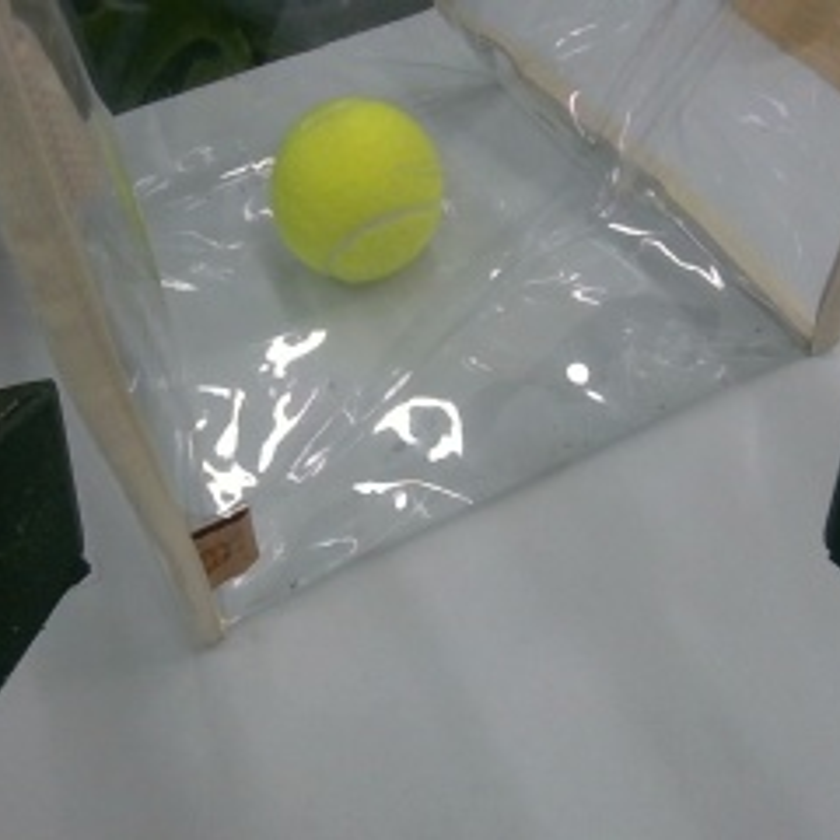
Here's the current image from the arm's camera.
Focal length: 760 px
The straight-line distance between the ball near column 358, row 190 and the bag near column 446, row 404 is 8.3 centimetres.
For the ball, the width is 6.4 centimetres.
